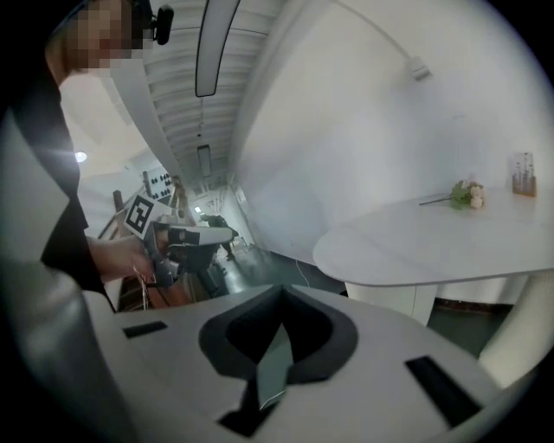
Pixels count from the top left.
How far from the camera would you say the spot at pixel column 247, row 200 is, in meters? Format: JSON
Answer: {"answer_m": 2.87}
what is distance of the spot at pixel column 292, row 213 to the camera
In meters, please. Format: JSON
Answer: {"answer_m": 1.54}
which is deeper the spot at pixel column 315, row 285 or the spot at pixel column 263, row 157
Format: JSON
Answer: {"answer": "spot at pixel column 263, row 157"}
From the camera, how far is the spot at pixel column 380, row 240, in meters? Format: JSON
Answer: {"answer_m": 0.36}
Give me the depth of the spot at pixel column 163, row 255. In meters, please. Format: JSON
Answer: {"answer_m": 0.18}
